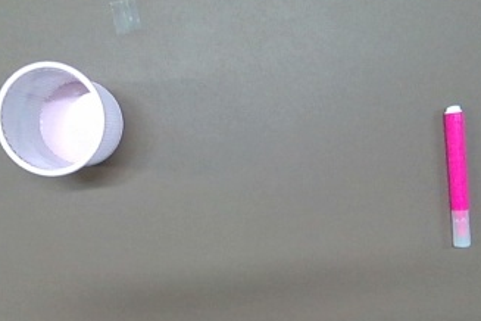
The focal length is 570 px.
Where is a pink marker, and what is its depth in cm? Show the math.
Pixel: (456, 175)
Edges: (452, 106), (463, 247)
Apparent size = √((463 - 452)² + (247 - 106)²) = 141 px
True size ≈ 13.2 cm
Distance = focal length · true size / apparent size = 570 · 13.2 / 141 = 53.4 cm
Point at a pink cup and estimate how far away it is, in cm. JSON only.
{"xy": [56, 118], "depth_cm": 54.6}
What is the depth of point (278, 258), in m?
0.561
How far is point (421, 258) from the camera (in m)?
0.551
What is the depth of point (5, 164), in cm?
56.2
